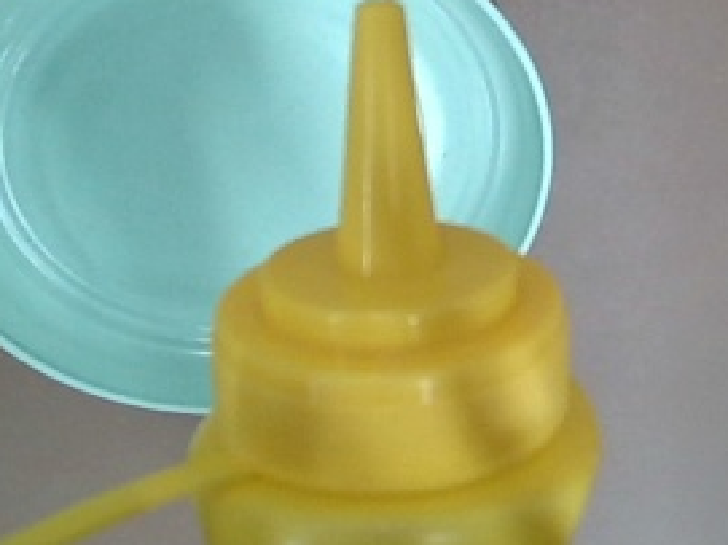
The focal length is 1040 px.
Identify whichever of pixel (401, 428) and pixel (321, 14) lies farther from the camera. pixel (321, 14)
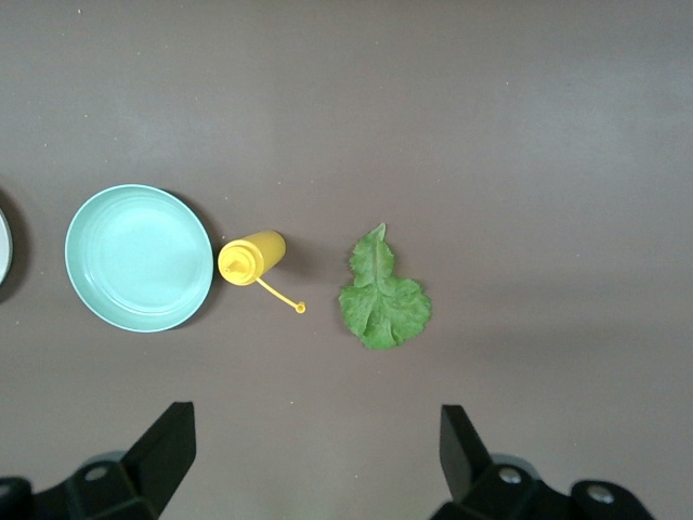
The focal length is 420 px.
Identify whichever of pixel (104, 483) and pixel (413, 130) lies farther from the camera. pixel (413, 130)
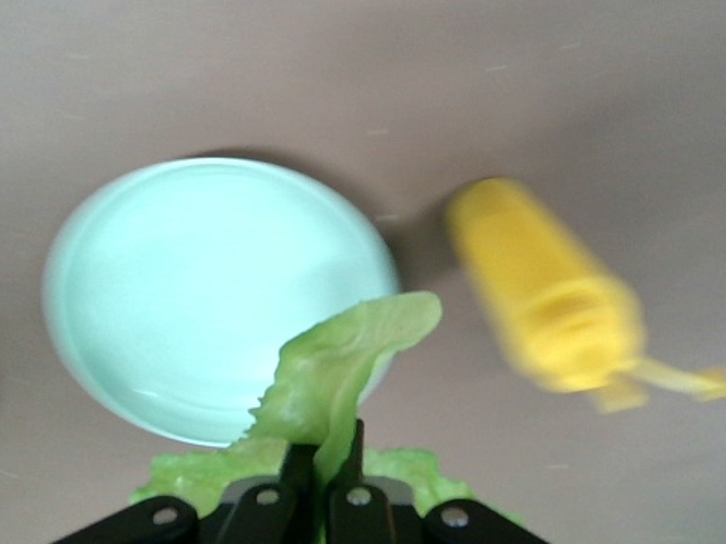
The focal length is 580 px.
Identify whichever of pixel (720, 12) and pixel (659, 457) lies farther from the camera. pixel (659, 457)
